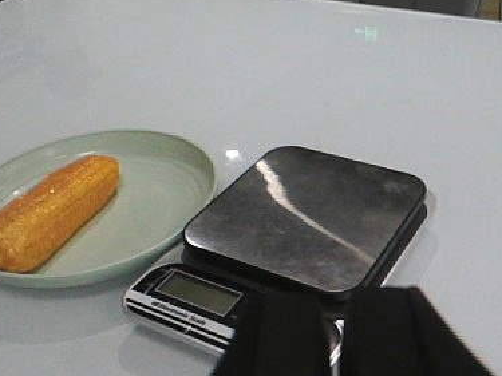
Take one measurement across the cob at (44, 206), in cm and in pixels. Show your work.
Actual span: about 4.4 cm
Endpoints: (32, 189), (68, 237)
Span in pixels = sqrt((68 - 32)^2 + (237 - 189)^2) = 60 px
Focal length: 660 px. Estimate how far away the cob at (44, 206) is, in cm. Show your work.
Depth = focal length * actual span / span in pixels = 660 * 4.4 / 60 = 48.4 cm
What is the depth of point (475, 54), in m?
0.788
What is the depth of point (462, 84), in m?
0.714
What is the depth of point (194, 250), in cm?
43.6
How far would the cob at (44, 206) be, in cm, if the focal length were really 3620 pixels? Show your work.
Depth = focal length * actual span / span in pixels = 3620 * 4.4 / 60 = 265.5 cm
